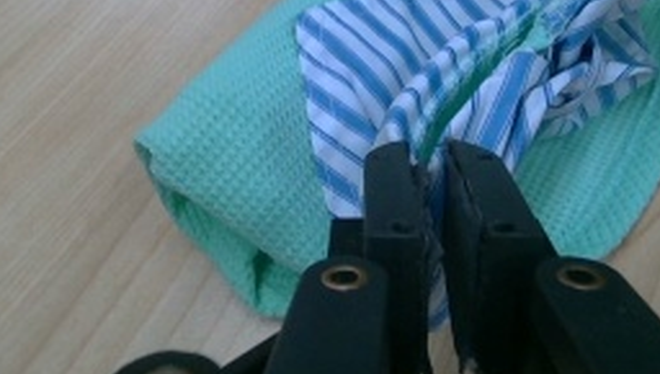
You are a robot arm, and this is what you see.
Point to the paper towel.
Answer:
no paper towel visible
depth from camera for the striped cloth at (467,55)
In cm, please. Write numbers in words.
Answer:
thirteen centimetres
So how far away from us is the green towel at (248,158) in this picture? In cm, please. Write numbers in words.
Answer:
fourteen centimetres
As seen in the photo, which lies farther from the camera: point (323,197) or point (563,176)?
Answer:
point (563,176)
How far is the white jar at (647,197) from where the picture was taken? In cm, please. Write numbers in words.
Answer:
no white jar in this image
